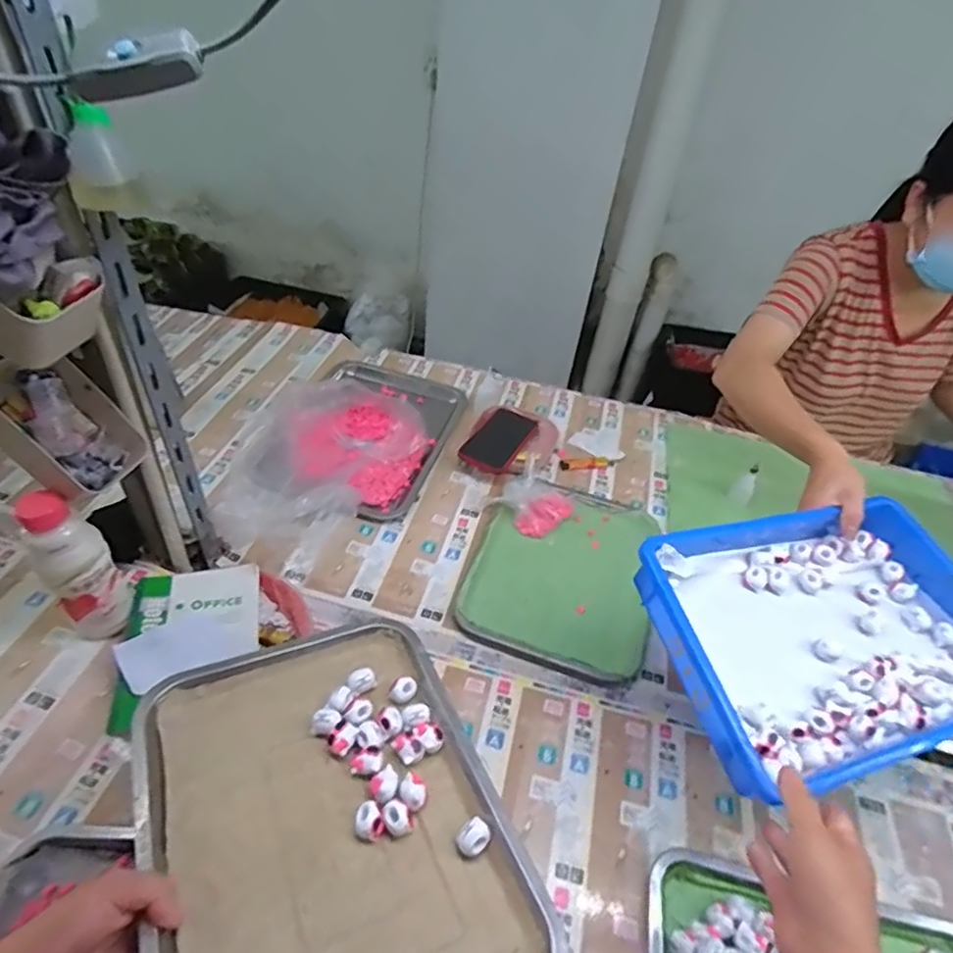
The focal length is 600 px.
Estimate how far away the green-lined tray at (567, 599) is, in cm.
81.7
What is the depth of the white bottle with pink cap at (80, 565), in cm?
64.3
